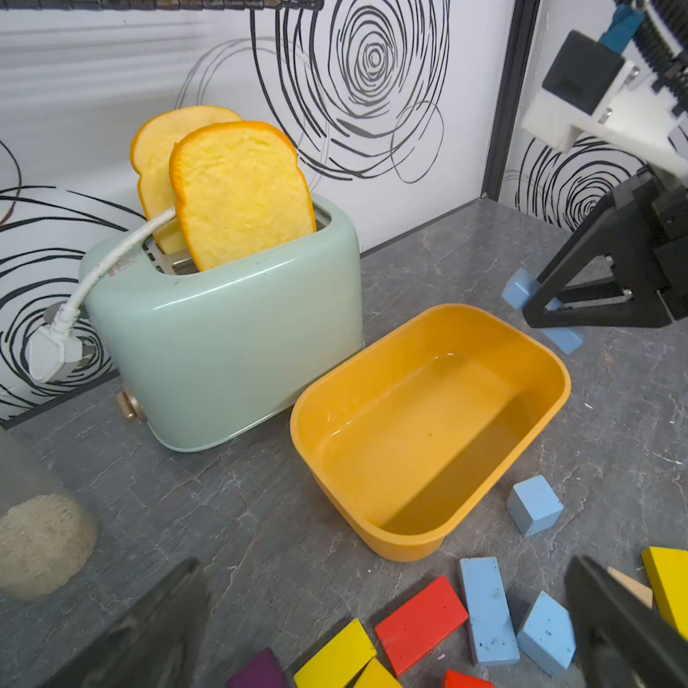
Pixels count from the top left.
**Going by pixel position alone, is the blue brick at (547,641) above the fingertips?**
no

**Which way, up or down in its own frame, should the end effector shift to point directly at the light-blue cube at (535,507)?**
down

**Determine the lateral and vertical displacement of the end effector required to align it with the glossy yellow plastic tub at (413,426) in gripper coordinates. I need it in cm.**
right by 2.8 cm, down by 15.5 cm

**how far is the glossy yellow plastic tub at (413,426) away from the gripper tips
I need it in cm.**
29.6 cm

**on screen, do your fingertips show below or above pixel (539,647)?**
above

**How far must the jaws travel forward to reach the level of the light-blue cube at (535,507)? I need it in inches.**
6.2 in

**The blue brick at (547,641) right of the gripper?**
yes

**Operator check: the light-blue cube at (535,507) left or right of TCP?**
right

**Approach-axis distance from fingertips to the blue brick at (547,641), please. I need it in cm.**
7.7 cm

